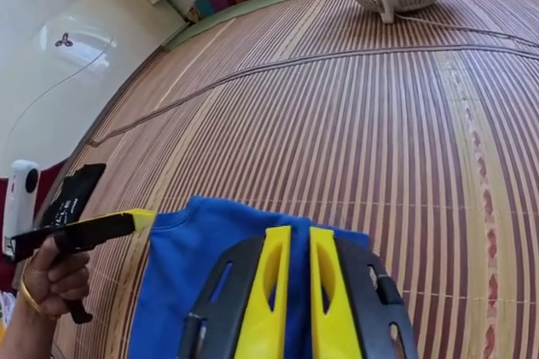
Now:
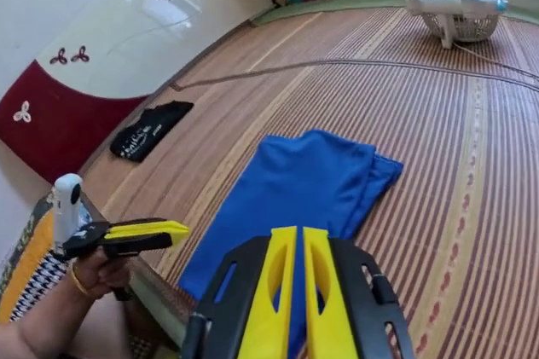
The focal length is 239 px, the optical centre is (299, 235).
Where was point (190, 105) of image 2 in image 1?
[102, 166]
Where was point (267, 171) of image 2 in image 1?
[167, 276]
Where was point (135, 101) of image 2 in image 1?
[54, 171]
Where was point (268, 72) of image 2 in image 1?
[176, 105]
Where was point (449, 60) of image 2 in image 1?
[397, 37]
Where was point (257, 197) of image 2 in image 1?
[162, 322]
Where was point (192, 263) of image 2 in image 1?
out of view
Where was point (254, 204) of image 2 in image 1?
[161, 334]
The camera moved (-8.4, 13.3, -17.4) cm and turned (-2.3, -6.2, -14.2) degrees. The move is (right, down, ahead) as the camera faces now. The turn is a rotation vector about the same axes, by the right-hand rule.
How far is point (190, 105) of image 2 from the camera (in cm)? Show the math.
In image 1: (102, 166)
Lens distortion: too large to triangulate
Depth by eye ~ 93.4 cm
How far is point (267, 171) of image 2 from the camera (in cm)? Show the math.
In image 1: (167, 276)
Lens distortion: too large to triangulate
Depth by eye ~ 48.2 cm
